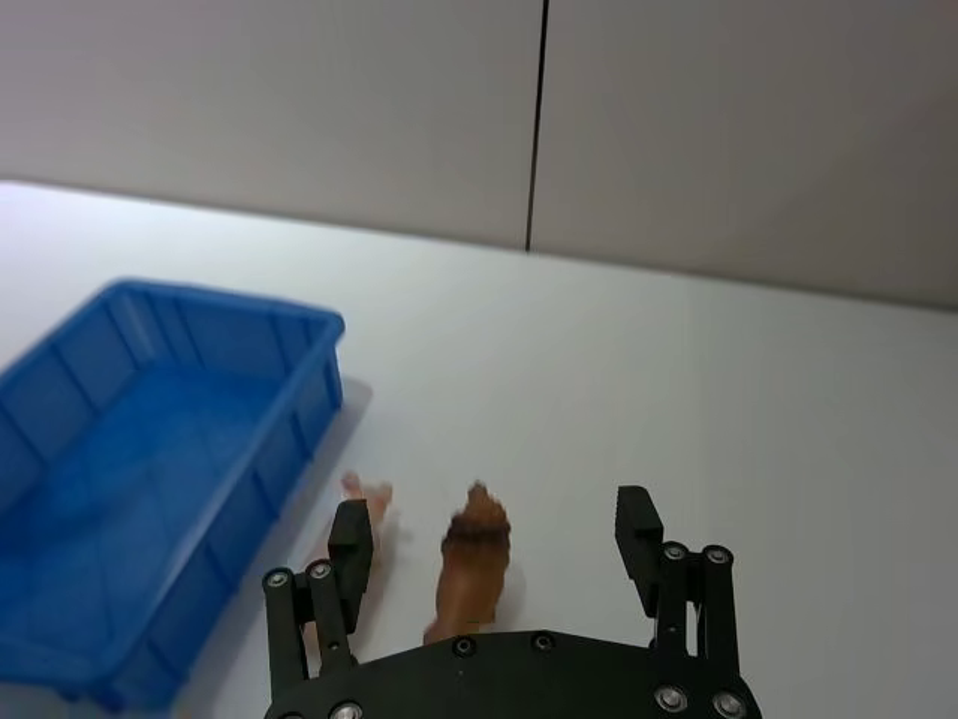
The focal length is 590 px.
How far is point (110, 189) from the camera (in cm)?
67.8
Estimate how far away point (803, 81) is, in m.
0.43
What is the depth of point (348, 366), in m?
0.46
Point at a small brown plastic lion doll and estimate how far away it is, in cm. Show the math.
Location: (476, 538)
Endpoints: (443, 561), (503, 573)
Apparent size = √((503 − 443)² + (573 − 561)²) = 61 px
Real size ≈ 3.2 cm
Distance = focal length × real size / apparent size = 590 × 3.2 / 61 = 31.0 cm
